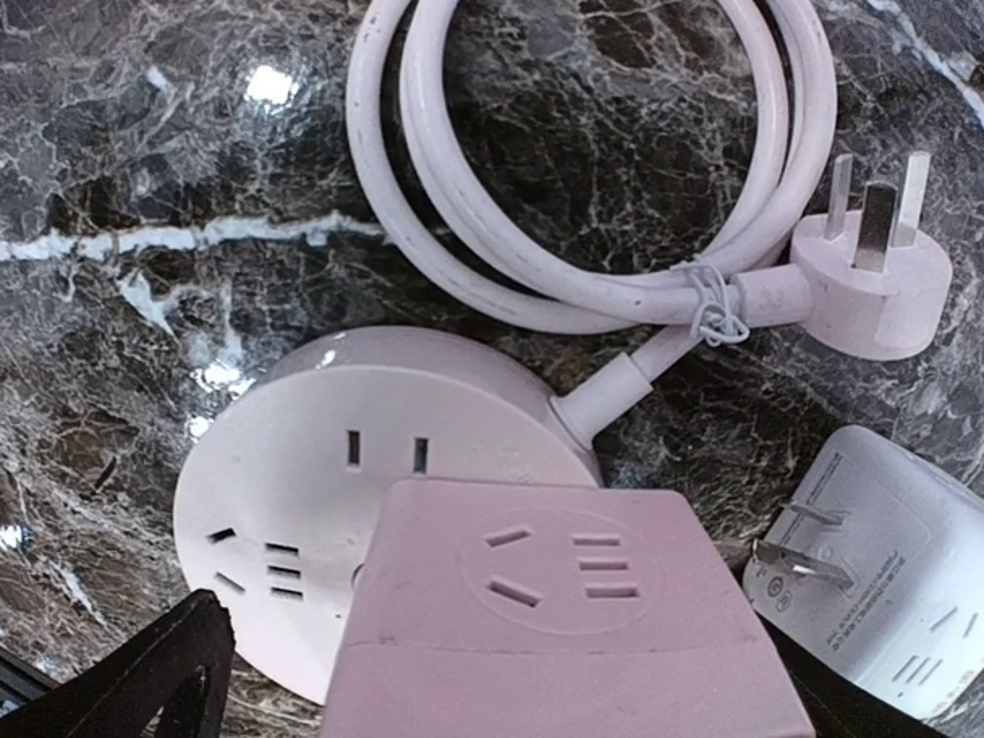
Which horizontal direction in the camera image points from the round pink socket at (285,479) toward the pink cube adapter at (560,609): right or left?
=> right
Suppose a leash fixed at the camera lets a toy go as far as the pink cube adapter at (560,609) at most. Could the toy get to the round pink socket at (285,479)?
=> no
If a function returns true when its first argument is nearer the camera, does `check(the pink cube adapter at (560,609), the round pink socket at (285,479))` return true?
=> yes
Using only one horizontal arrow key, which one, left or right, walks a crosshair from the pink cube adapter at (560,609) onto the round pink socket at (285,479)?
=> left
